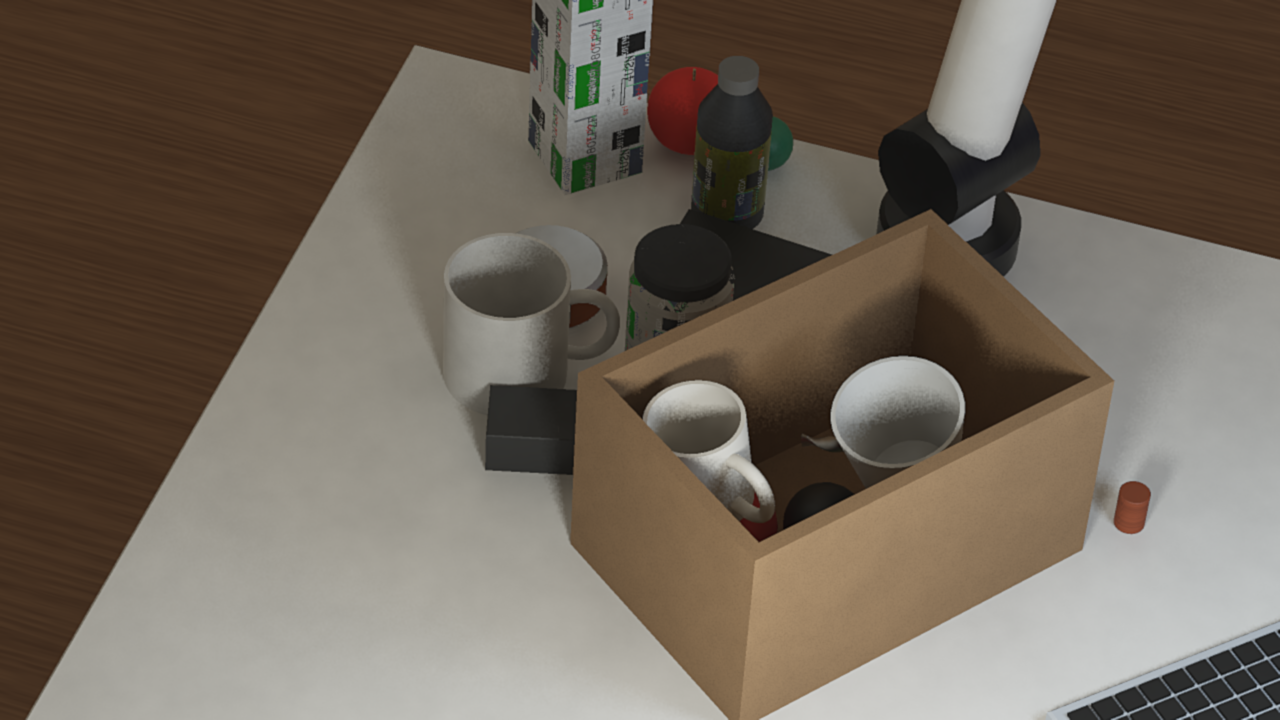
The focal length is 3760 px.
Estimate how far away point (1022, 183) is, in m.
3.90
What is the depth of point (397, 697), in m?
2.53
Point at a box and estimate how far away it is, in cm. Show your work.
Location: (531, 430)
Opposite edges: (487, 427), (574, 432)
Apparent size = √((574 − 487)² + (432 − 427)²) = 87 px
Physical size ≈ 6.1 cm
Distance = focal length × physical size / apparent size = 3760 × 6.1 / 87 = 263.6 cm
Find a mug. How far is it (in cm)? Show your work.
Location: (712, 444)
Opposite edges: (694, 474), (746, 425)
Apparent size = √((746 − 694)² + (474 − 425)²) = 71 px
Physical size ≈ 4.8 cm
Distance = focal length × physical size / apparent size = 3760 × 4.8 / 71 = 254.2 cm
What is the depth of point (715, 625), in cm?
248.6
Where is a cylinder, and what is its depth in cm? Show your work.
Location: (1132, 507)
Opposite edges: (1126, 533), (1137, 481)
Apparent size = √((1137 − 1126)² + (533 − 481)²) = 53 px
Physical size ≈ 3.8 cm
Distance = focal length × physical size / apparent size = 3760 × 3.8 / 53 = 269.6 cm
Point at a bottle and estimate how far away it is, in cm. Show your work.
Location: (733, 146)
Opposite edges: (696, 137), (769, 144)
Apparent size = √((769 − 696)² + (144 − 137)²) = 73 px
Physical size ≈ 5.4 cm
Distance = focal length × physical size / apparent size = 3760 × 5.4 / 73 = 278.1 cm
